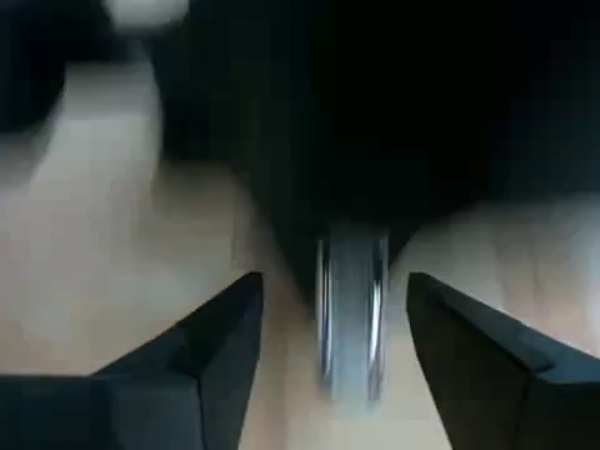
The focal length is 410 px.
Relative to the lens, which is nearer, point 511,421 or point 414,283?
point 511,421

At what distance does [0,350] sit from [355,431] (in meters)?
0.126

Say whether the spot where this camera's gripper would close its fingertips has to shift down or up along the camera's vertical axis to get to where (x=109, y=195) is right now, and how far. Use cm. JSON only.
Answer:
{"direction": "up", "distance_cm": 3.0}

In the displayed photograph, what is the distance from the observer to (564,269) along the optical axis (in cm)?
15.9

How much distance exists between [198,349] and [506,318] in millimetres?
57

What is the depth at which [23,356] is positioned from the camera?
0.459ft

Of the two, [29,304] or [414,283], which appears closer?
[414,283]

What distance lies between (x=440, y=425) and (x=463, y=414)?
0.257 ft

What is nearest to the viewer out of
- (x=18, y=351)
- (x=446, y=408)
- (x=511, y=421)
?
(x=511, y=421)

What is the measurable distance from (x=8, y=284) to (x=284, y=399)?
0.347ft

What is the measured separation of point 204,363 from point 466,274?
12.4cm

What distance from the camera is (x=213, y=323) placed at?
7.5 centimetres

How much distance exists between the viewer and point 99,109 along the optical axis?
158mm

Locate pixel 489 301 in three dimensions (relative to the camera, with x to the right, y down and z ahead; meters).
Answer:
(0.073, 0.030, 0.155)

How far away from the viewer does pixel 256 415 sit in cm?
14.2

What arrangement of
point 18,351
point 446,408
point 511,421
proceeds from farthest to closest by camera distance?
1. point 18,351
2. point 446,408
3. point 511,421

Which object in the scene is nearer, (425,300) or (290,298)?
(425,300)

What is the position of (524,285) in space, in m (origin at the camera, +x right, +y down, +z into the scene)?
(0.088, 0.024, 0.157)

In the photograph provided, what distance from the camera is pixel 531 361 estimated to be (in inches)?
2.38

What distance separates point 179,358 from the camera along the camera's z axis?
0.062m

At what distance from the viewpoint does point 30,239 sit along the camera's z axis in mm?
147

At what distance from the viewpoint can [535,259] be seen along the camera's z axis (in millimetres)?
159

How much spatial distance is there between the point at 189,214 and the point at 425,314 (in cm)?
9.6

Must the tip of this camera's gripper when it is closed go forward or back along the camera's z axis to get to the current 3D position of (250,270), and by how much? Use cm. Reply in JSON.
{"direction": "forward", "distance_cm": 4.2}

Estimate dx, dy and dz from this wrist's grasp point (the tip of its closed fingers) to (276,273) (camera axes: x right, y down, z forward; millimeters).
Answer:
(-21, -1, 42)

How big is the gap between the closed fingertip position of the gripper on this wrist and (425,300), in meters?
0.023

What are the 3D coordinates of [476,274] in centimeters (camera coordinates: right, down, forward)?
(6.9, 1.9, 15.6)
